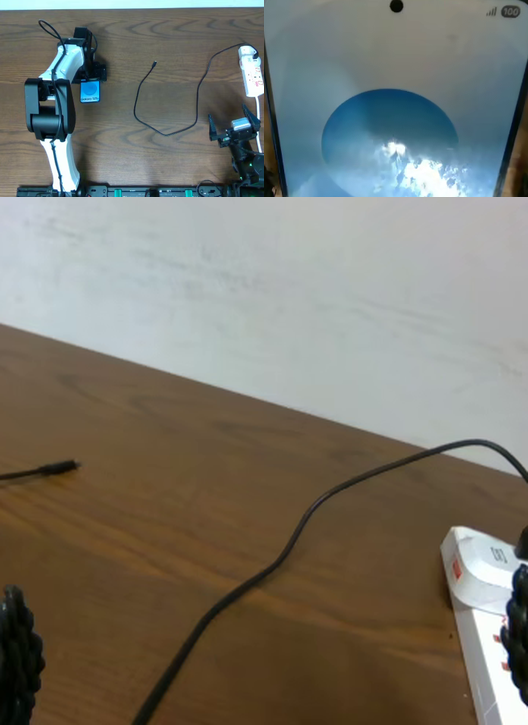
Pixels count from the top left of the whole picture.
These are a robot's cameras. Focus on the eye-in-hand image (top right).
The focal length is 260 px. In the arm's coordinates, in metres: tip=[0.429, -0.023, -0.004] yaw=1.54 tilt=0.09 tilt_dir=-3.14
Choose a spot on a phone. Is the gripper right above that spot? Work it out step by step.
Phone: at (394, 115)
Going straight down, the gripper lands at: (393, 191)
Offset right in the image ~ 0.000 m
Offset up in the image ~ 0.033 m
Image right, in the arm's axes = (cos(yaw), sin(yaw)) = (cos(1.54), sin(1.54)) = (0.031, 1.000)
Image up, in the arm's axes = (-sin(yaw), cos(yaw)) = (-1.000, 0.031)
Move = offset right * image right + offset up * image up = 0.000 * (0.031, 1.000) + 0.033 * (-1.000, 0.031) = (-0.033, 0.001) m
Goal = tip + move = (0.429, -0.023) + (-0.033, 0.001) = (0.396, -0.022) m
Distance to move = sqrt((-0.033)**2 + 0.001**2) = 0.033 m
Lined up (within 0.02 m)? 0.033 >= 0.02, so no
